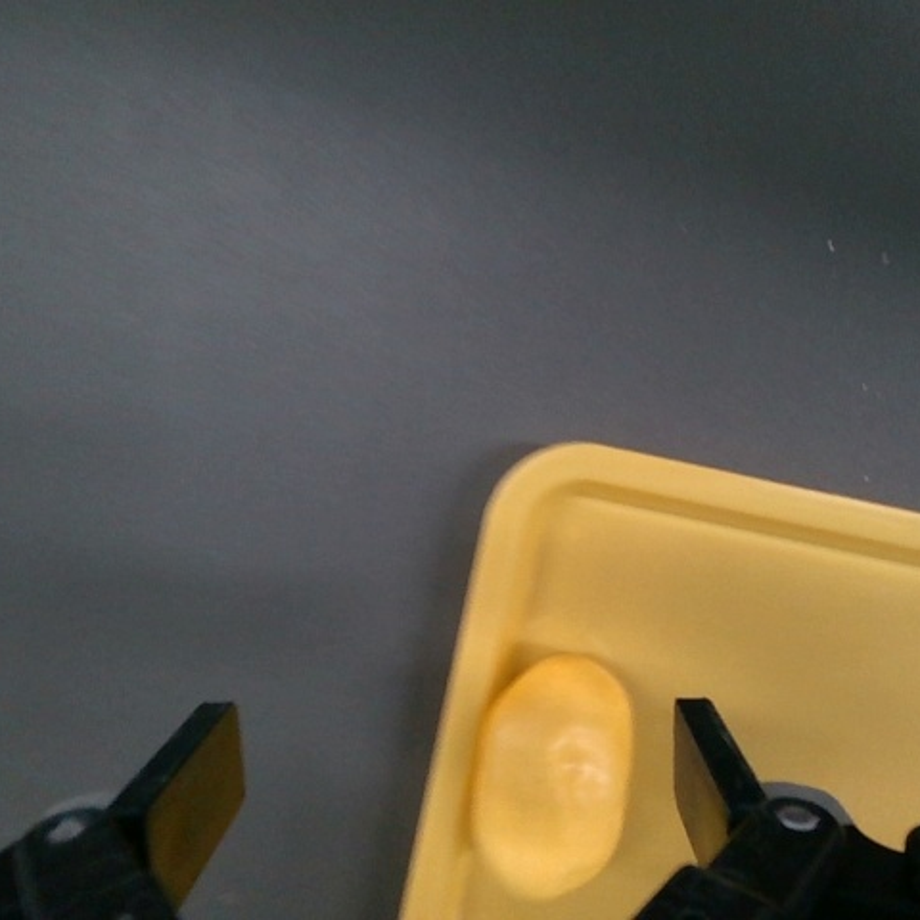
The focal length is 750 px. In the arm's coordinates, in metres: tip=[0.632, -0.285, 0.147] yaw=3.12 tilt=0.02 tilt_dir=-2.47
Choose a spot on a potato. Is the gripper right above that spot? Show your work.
Potato: pixel (551, 767)
Going straight down, the gripper lands at: (475, 605)
Offset right in the image ≈ 0.027 m
Offset up in the image ≈ -0.055 m
Image right, in the arm's axes = (cos(yaw), sin(yaw)) = (cos(3.12), sin(3.12)) = (-1.000, 0.022)
Image up, in the arm's axes = (-sin(yaw), cos(yaw)) = (-0.022, -1.000)
Move = offset right * image right + offset up * image up = 0.027 * (-1.000, 0.022) + (-0.055) * (-0.022, -1.000) = (-0.026, 0.056) m
Goal = tip + move = (0.632, -0.285) + (-0.026, 0.056) = (0.606, -0.229) m
Length of the move = sqrt((-0.026)^2 + 0.056^2) = 0.062 m
Lined up (within 0.02 m)? 0.062 >= 0.02, so no
